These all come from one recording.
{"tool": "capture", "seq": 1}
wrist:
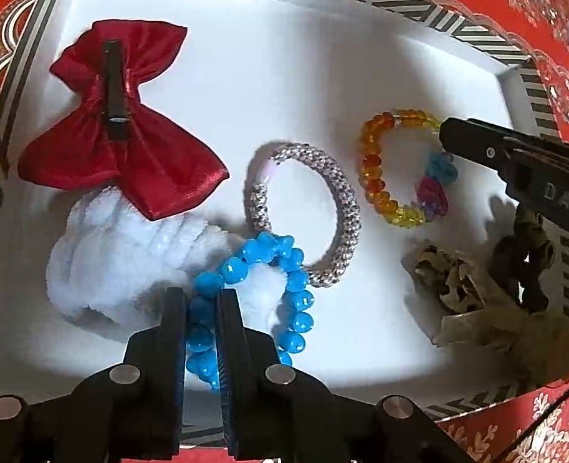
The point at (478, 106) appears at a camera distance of 0.24 m.
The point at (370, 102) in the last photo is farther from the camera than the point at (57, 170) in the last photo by 0.09 m.
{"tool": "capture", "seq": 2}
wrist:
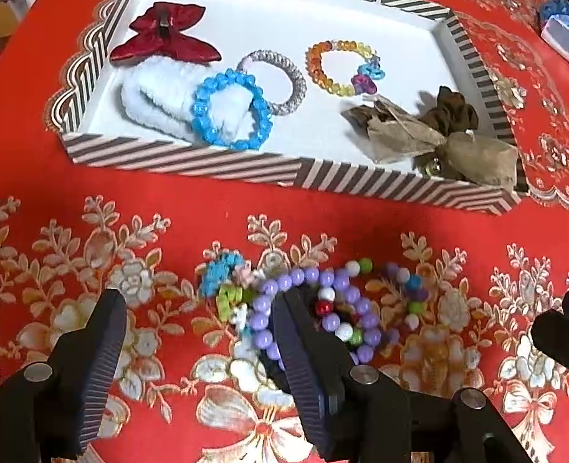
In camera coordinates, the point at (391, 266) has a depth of 0.23 m.
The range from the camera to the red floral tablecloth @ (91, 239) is 0.21 m.
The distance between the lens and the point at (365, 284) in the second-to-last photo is 0.18 m.
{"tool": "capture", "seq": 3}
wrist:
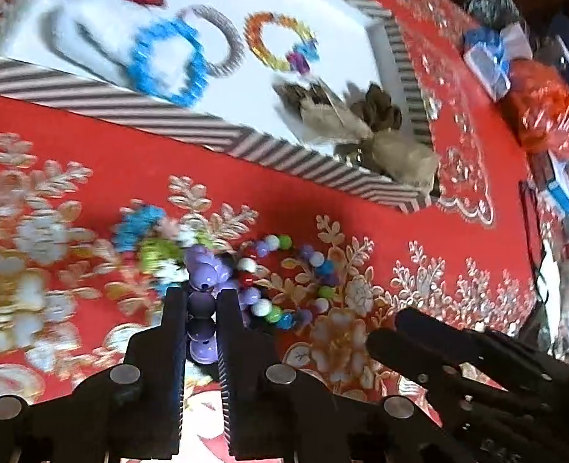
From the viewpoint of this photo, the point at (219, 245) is 0.21 m away.
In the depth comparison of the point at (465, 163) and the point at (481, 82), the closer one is the point at (465, 163).
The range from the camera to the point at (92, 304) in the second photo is 0.19 m.
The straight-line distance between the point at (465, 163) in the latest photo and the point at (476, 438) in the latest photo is 0.37 m.
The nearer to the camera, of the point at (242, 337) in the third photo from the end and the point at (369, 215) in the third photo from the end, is the point at (242, 337) in the third photo from the end.
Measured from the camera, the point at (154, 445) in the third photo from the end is 0.06 m away.
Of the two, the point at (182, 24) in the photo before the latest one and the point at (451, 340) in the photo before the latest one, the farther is the point at (182, 24) in the photo before the latest one.
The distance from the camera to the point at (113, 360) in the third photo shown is 0.16 m.
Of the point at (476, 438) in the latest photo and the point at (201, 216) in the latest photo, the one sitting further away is the point at (201, 216) in the latest photo.
